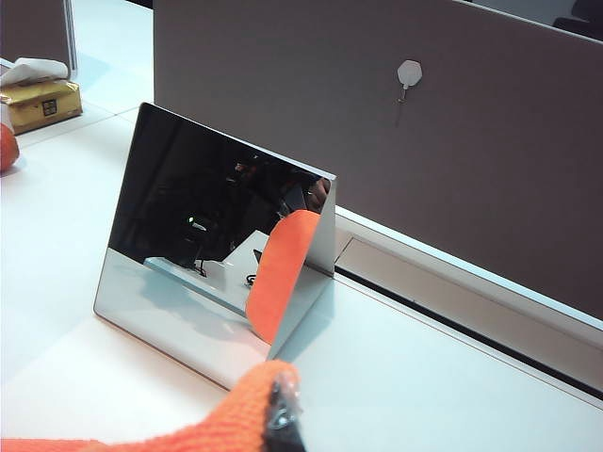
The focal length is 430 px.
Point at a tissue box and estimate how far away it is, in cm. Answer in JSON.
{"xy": [40, 104], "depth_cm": 71.2}
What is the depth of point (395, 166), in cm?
61.7
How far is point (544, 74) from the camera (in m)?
0.49
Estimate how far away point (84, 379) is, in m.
0.40
